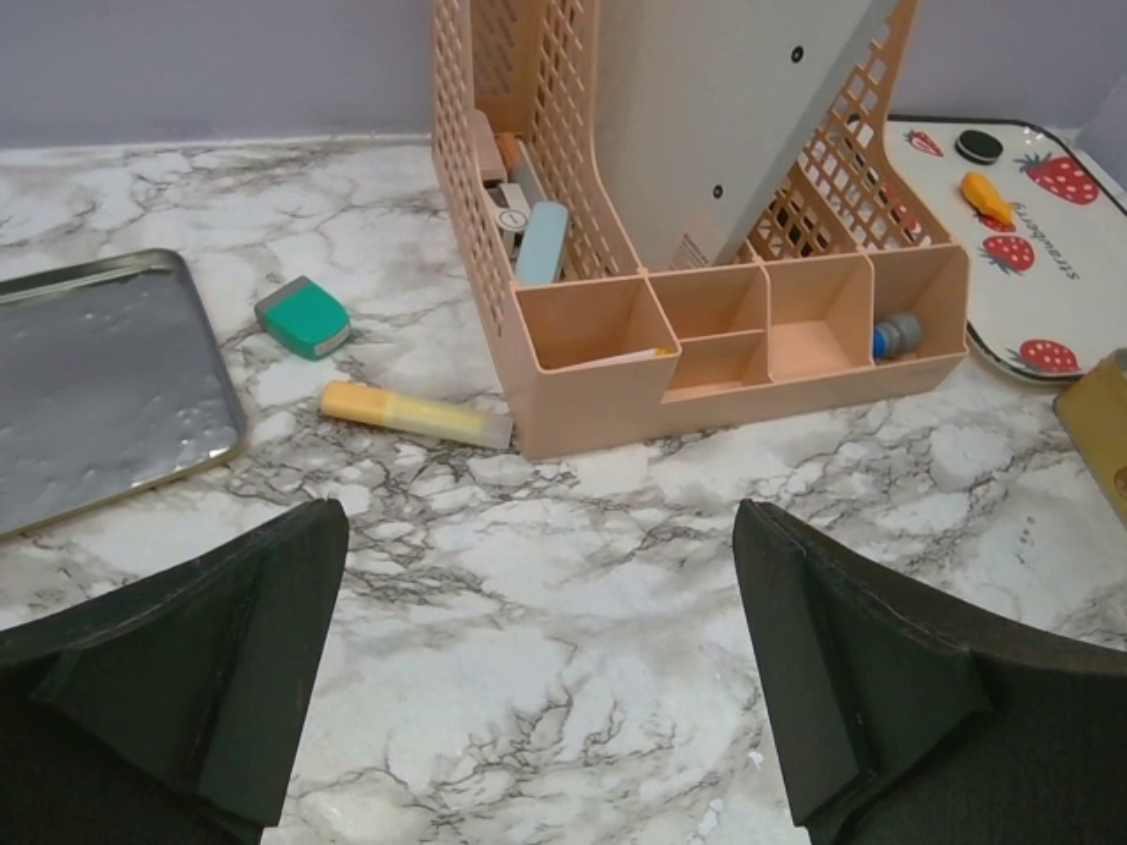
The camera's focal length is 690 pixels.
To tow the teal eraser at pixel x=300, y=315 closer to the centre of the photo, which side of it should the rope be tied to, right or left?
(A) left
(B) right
B
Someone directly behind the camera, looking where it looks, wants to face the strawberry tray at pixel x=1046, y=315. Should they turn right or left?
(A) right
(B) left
A
